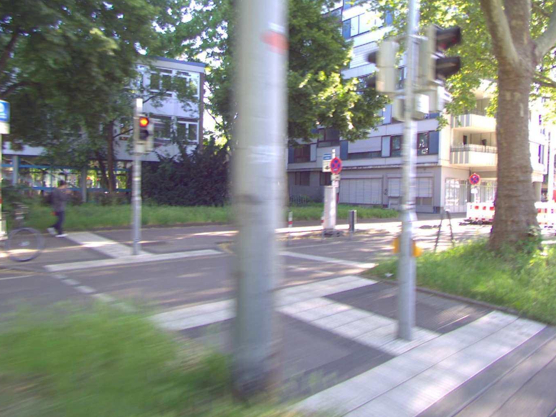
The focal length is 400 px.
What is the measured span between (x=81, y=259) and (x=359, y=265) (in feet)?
18.8

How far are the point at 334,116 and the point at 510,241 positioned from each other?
36.6 feet

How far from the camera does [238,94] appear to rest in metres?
2.67

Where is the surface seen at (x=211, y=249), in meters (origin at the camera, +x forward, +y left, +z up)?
(10.11, 1.69, -1.00)

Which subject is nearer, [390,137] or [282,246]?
[282,246]

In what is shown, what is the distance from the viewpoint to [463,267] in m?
7.09

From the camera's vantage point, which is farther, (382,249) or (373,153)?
(373,153)

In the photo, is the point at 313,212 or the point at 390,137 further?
the point at 390,137

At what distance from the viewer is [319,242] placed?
12.6 m

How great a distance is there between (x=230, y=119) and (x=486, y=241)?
586 inches

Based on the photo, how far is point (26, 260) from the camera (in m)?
7.83

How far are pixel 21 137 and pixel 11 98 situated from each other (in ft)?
7.25

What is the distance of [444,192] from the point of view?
32.3m

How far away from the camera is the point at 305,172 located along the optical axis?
45.6 meters

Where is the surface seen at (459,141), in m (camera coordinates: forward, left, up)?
(32.69, -14.17, 5.06)

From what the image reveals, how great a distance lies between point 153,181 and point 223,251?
1703cm

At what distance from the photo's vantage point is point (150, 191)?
25.6m

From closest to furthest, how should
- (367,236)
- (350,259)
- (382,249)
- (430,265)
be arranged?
(430,265) → (350,259) → (382,249) → (367,236)

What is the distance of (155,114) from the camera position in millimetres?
33289

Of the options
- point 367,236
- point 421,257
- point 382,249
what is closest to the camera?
point 421,257

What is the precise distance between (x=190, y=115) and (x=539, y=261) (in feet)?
98.5

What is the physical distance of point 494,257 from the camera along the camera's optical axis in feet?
24.7

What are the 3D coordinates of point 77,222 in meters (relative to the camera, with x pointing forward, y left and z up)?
(12.75, 6.53, -0.43)
